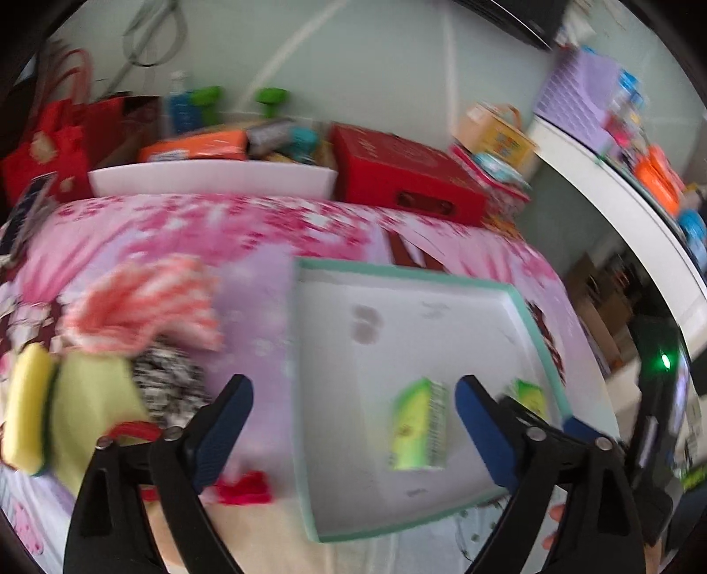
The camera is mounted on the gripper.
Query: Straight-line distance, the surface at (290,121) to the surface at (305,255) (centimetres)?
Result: 32.8 centimeters
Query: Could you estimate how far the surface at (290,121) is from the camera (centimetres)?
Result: 42.2 centimeters
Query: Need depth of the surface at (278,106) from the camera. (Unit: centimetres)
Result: 49.6 centimeters
